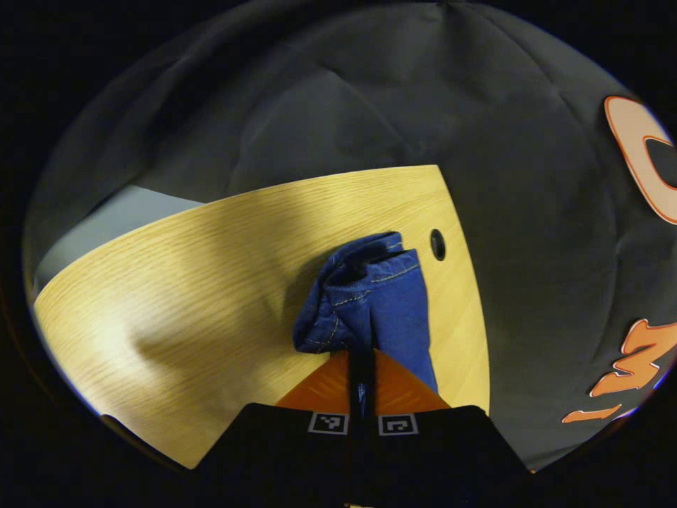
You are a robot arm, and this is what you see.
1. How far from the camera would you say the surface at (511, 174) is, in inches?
11.8 inches
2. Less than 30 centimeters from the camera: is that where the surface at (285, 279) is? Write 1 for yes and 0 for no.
1
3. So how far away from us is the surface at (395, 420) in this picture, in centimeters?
5.8 centimeters
